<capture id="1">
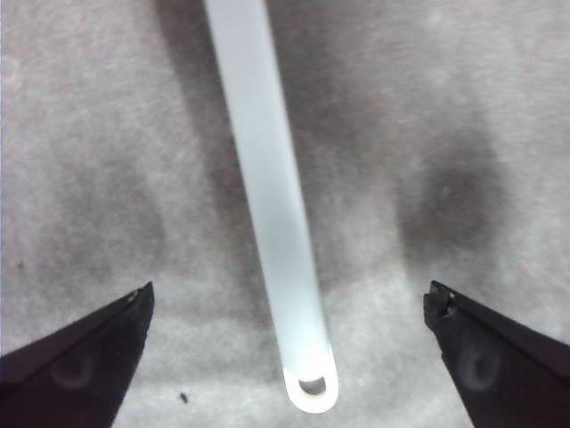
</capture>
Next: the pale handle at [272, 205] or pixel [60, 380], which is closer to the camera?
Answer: pixel [60, 380]
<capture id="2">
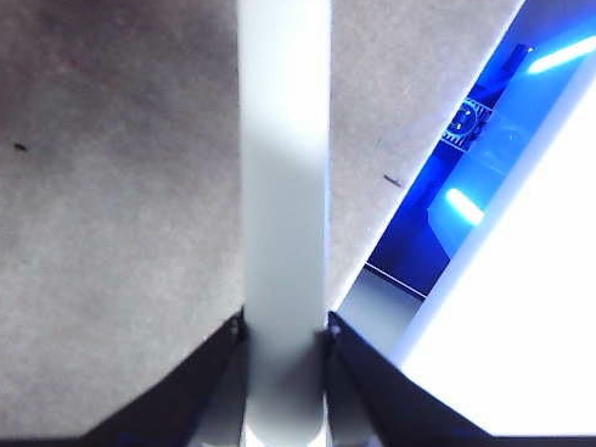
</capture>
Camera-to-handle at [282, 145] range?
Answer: 106 mm
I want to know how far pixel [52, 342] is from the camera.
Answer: 251 mm
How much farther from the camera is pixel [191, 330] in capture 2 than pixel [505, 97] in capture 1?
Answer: 90 mm
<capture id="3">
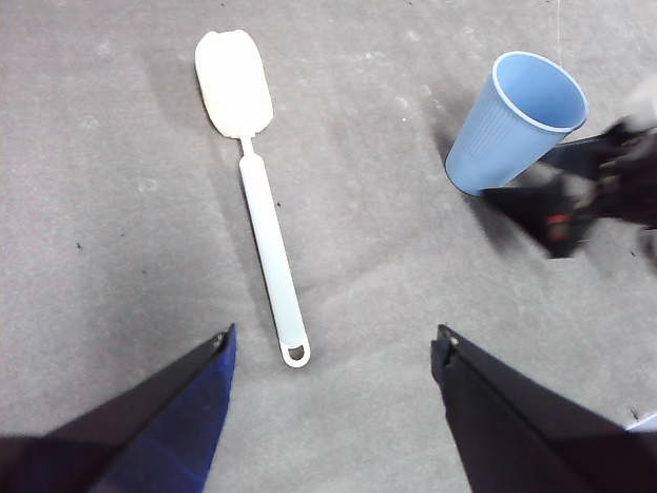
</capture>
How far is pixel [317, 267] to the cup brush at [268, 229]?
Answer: 50 mm
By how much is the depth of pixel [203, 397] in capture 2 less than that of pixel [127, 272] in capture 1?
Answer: 66 mm
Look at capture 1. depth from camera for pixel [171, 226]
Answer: 156 mm
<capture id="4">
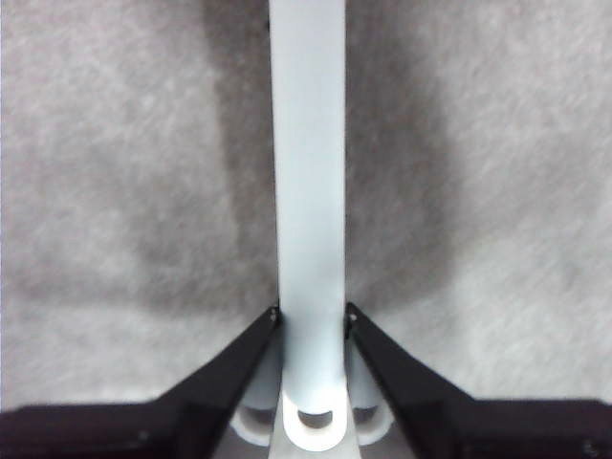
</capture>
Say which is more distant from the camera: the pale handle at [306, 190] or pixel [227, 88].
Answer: pixel [227, 88]
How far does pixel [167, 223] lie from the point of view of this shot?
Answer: 132 mm
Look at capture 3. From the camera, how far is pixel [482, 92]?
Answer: 381 mm
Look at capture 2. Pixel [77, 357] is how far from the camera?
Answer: 252 mm
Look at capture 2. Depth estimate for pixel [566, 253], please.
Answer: 243 mm
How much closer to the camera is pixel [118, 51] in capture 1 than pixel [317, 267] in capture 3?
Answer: 215 mm
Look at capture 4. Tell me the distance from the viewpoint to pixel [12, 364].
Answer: 135 mm
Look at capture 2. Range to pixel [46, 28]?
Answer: 221 mm
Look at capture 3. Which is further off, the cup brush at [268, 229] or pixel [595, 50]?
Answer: pixel [595, 50]
